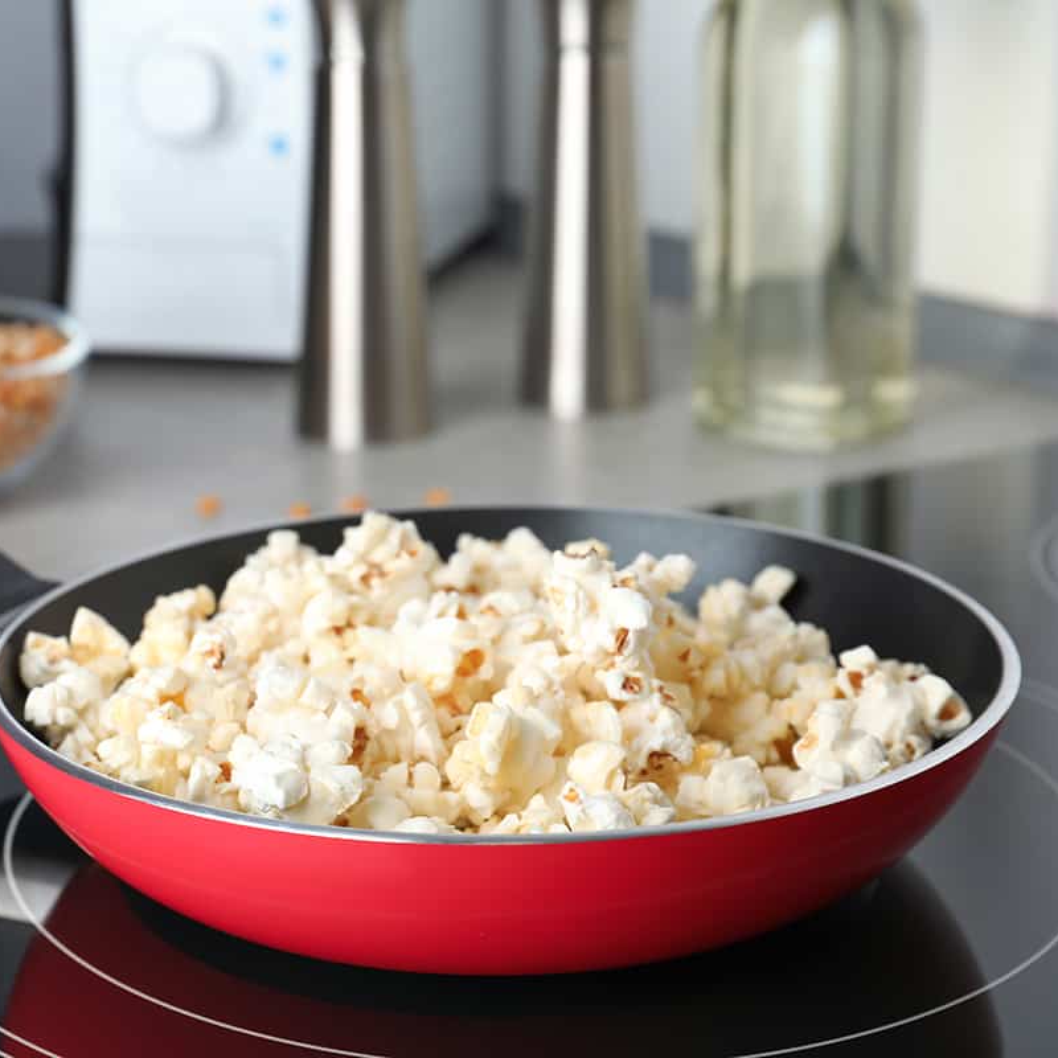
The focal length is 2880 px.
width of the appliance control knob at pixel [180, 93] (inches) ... 1.7
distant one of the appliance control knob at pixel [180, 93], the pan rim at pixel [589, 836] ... appliance control knob
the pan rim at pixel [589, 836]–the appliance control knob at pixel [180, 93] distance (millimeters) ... 677
